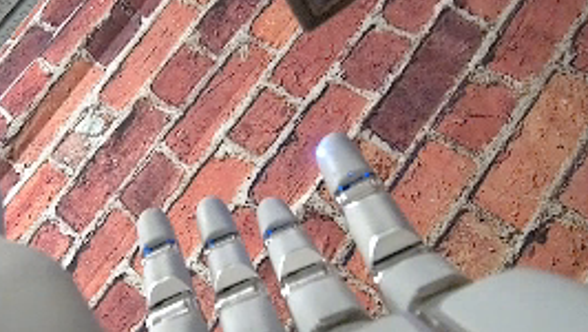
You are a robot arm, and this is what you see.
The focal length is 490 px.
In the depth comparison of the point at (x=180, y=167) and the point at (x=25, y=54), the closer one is the point at (x=180, y=167).
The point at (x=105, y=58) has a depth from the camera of 28 inches.
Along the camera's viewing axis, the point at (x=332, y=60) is 27 inches out.
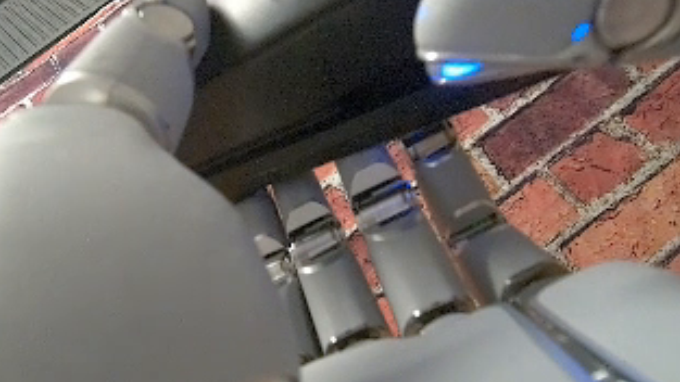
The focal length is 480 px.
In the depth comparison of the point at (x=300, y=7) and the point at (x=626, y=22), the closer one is the point at (x=626, y=22).
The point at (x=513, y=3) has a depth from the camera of 3 inches.
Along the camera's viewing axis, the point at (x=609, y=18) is 3 inches out.
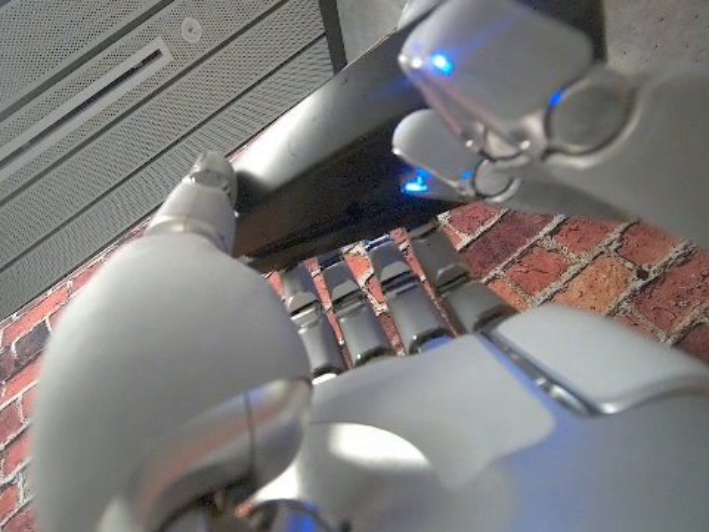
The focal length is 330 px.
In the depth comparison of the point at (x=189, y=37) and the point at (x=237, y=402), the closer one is the point at (x=237, y=402).
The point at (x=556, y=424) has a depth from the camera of 2 inches.
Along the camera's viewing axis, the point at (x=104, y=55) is 42 inches out.
